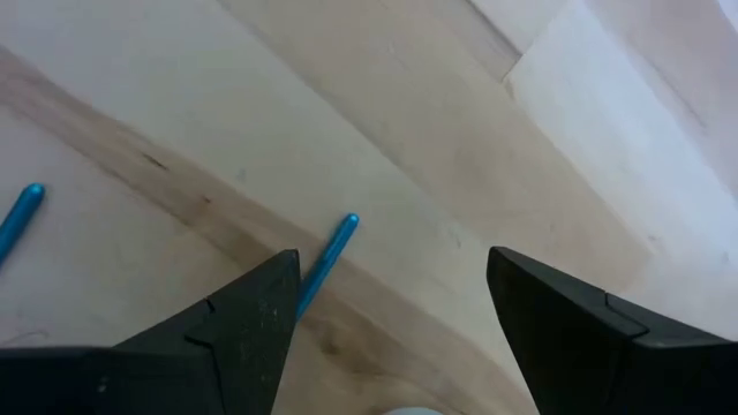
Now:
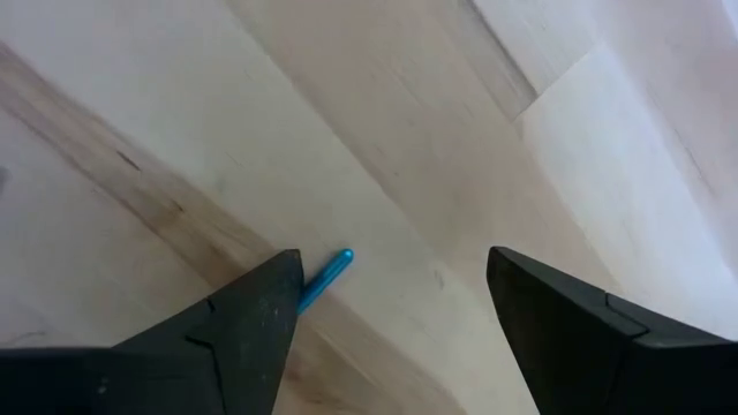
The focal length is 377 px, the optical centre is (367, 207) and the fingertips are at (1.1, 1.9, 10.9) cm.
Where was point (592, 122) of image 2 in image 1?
[575, 74]
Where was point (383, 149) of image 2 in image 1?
[386, 123]
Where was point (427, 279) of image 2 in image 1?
[441, 240]
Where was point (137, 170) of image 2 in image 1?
[164, 169]
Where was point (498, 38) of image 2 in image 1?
[478, 8]
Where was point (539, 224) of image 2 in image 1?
[541, 176]
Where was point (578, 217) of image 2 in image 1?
[577, 165]
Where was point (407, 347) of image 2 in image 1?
[432, 308]
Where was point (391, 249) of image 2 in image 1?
[402, 214]
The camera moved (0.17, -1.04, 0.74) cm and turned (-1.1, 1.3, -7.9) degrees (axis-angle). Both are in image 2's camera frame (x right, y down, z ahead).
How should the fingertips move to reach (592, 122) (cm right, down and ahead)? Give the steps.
Match in image 1: (575, 74)
Lens distortion: small
With the camera's turn undone = (575, 74) rotated by (1.1, -1.3, 7.9) degrees = (582, 97)
Disparity in y = 97 − 122 = -25 px
Pixels from centre = 97 − 207 = -110 px
Depth = (focal length × move down − pixels from centre × move ahead) / disparity = (377 × (-1.04) − (-110) × 0.74) / (-25) = (-392.08 − (-81.4)) / (-25) = -310.68 / (-25) = 12.4 cm
Right of the camera = (x − centre x) × depth / focal length = (592 − 367) × 12.4 / 377 = 7.4 cm
Down from the camera = (y − centre y) × depth / focal length = (122 − 207) × 12.4 / 377 = -2.8 cm
From the fingertips = (right, down, depth) − fingertips = (7.4, -2.8, 12.4) − (1.1, 1.9, 10.9) = (6.3, -4.7, 1.5) cm
If I closed now, would that point be between the fingertips? no
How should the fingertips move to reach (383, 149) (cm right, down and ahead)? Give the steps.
Match in image 1: (386, 123)
Lens distortion: small
With the camera's turn undone = (386, 123) rotated by (1.1, -1.3, 7.9) degrees = (389, 118)
Disparity in y = 118 − 149 = -31 px
Pixels from centre = 118 − 207 = -89 px
Depth = (focal length × move down − pixels from centre × move ahead) / disparity = (377 × (-1.04) − (-89) × 0.74) / (-31) = (-392.08 − (-65.86)) / (-31) = -326.22 / (-31) = 10.5 cm
Right of the camera = (x − centre x) × depth / focal length = (383 − 367) × 10.5 / 377 = 0.4 cm
Down from the camera = (y − centre y) × depth / focal length = (149 − 207) × 10.5 / 377 = -1.6 cm
From the fingertips = (right, down, depth) − fingertips = (0.4, -1.6, 10.5) − (1.1, 1.9, 10.9) = (-0.7, -3.5, -0.4) cm
If I closed now, would that point be between the fingertips? no
